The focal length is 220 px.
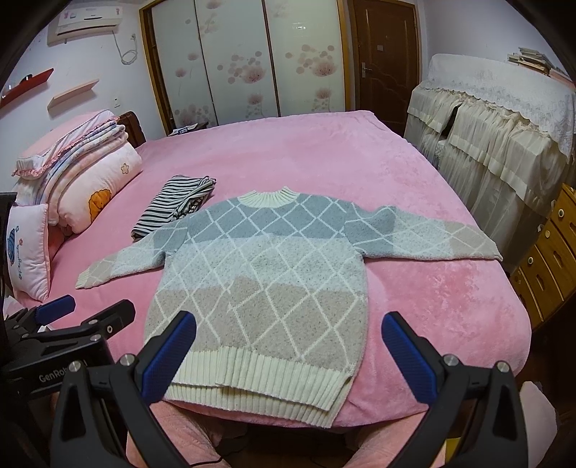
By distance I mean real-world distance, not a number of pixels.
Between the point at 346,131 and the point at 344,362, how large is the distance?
1084 mm

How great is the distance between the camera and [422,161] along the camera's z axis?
2.234ft

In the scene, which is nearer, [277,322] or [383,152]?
[277,322]

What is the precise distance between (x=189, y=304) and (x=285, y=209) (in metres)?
0.33

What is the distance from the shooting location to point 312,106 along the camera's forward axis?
1.93 metres

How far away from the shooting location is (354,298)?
0.35 m

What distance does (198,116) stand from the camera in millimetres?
2050

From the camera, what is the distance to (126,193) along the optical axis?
0.87 metres

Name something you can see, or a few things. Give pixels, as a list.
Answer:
- dark door [385, 61]

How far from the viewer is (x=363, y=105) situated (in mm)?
2335

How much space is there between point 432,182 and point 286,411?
739 millimetres

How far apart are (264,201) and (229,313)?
348 mm

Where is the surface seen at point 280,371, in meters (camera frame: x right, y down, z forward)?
(-0.013, 0.182, 0.289)

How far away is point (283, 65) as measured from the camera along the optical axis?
1617 mm

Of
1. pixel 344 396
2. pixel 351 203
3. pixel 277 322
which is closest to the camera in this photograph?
pixel 344 396

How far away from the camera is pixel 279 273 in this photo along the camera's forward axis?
0.42 metres

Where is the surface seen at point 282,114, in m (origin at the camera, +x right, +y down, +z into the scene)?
(-0.070, -1.414, 2.019)

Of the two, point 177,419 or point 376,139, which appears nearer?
point 177,419
